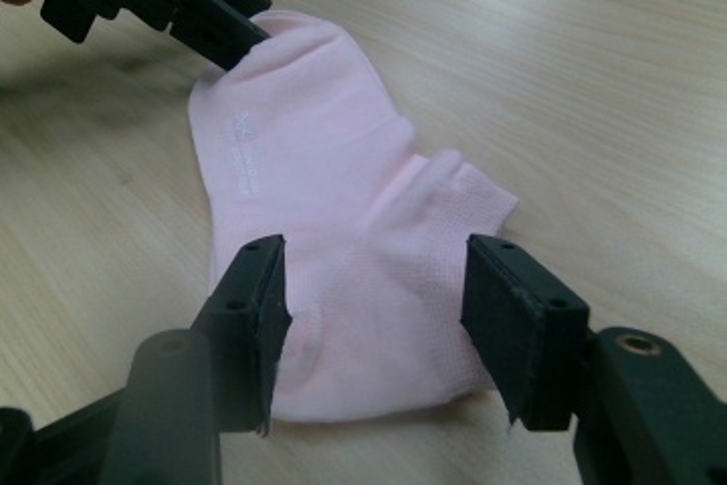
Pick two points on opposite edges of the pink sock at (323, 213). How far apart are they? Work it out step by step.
Actual size ≈ 9.4 cm
Endpoints: (214, 227), (503, 191)
Size in the image = √((503 - 214)² + (227 - 191)²) = 291 px
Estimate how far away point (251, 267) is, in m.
0.08
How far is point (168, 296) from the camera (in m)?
0.14
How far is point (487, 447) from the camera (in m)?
0.11
